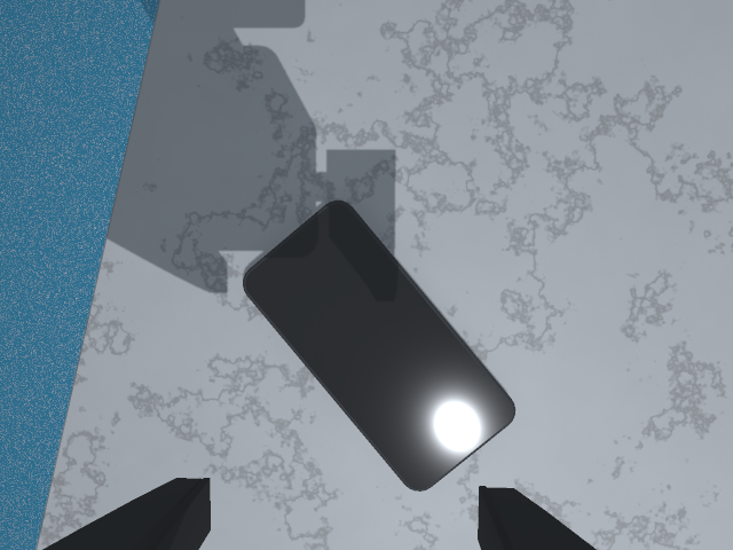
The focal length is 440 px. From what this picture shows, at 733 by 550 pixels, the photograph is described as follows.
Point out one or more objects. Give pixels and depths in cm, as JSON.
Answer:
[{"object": "phone", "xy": [378, 346], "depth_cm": 23.5}]

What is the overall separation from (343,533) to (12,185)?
1.047 meters

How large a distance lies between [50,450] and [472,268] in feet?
3.530

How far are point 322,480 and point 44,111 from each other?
1.034m

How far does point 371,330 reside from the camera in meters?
0.235

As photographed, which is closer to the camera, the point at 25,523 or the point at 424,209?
the point at 424,209

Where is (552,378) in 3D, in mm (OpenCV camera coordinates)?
(103, 57, 242)

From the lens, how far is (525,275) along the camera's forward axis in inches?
9.48

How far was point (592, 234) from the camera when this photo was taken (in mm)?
239

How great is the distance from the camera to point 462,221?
241 mm

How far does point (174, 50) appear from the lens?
24.1 centimetres

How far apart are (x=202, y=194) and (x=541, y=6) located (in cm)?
21.0

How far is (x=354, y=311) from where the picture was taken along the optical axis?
235mm

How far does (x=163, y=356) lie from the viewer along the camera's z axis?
0.809 feet

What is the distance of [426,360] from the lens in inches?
9.26

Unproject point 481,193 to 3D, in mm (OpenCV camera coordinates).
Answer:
(63, -45, 240)

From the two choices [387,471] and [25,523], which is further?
[25,523]
